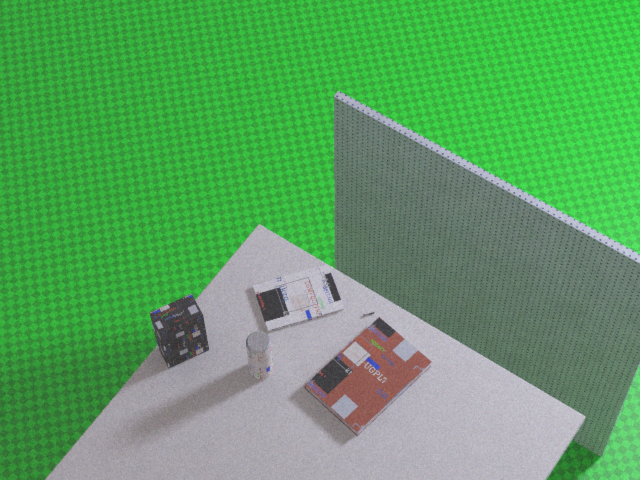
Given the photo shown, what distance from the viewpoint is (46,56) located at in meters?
4.675

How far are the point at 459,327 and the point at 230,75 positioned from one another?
1.280m

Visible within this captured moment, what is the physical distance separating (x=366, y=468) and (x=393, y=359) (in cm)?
25.4

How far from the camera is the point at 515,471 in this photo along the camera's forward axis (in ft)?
9.823

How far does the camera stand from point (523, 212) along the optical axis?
3.236m

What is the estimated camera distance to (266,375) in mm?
3098

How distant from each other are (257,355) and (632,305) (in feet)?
2.905

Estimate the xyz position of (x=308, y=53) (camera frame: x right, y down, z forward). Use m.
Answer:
(-0.038, -0.612, 4.668)

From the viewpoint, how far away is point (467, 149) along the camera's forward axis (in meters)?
4.461

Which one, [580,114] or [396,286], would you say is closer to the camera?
[396,286]

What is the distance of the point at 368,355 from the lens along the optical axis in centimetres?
311.6

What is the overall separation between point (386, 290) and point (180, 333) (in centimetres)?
104.2

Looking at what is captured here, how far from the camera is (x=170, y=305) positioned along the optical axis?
3022mm

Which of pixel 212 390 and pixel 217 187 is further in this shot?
pixel 217 187

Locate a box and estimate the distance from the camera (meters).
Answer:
(179, 330), 3.014 meters

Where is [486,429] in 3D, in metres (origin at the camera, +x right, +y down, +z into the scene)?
(0.356, 0.405, 3.045)

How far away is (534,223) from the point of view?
324.3cm

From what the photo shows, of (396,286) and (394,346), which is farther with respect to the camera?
(396,286)
